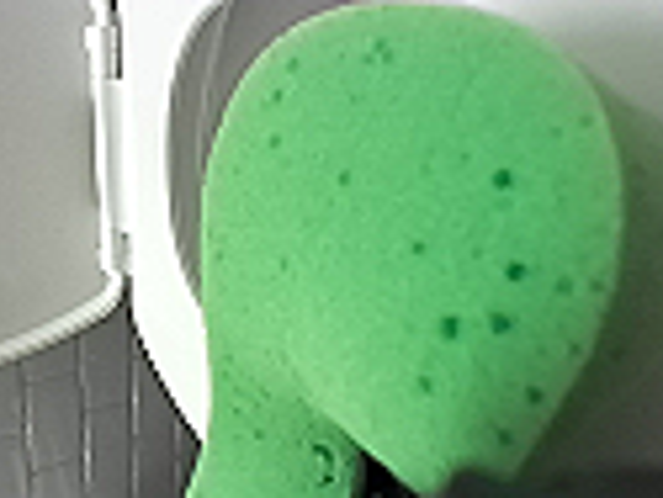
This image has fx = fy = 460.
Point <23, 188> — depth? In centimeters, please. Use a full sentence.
Point <23, 188> is at a depth of 36.7 centimeters.

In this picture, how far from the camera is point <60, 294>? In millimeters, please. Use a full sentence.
The estimated depth of point <60, 294> from the camera is 390 millimeters.

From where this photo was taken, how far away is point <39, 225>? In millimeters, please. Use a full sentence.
Point <39, 225> appears at a camera distance of 375 millimeters.

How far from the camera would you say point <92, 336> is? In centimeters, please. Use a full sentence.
Point <92, 336> sits 68.5 centimeters from the camera.

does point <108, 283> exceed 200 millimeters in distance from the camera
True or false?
true

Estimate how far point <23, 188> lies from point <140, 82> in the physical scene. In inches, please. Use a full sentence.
The real-world distance between point <140, 82> and point <23, 188> is approximately 5.1 inches.

